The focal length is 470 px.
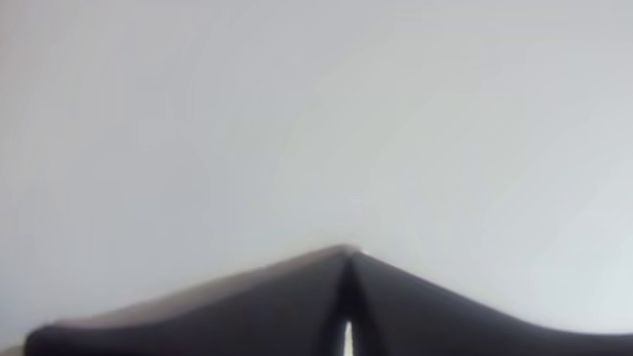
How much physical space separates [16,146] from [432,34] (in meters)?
0.606

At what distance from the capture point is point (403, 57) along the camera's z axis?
55.3cm

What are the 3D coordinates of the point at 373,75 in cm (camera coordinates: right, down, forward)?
(7.0, -12.5, 55.6)

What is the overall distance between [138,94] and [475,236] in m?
0.469

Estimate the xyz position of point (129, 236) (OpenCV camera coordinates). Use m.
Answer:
(-0.248, 0.079, 0.579)

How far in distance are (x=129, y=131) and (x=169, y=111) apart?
0.063m

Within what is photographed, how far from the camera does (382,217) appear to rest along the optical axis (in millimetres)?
563

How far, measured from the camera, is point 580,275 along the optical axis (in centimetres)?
55.4

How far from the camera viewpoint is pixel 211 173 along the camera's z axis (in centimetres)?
57.0

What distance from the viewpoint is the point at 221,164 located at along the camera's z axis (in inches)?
22.42

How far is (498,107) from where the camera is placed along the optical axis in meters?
0.550

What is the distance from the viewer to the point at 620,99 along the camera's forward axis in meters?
0.540

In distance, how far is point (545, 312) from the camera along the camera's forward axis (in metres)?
0.559

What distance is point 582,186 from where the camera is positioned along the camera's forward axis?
1.801 ft

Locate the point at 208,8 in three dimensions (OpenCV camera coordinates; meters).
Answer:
(-0.142, -0.216, 0.563)

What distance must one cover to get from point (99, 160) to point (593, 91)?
673 mm

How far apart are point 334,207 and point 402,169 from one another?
94mm

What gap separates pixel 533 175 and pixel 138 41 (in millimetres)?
547
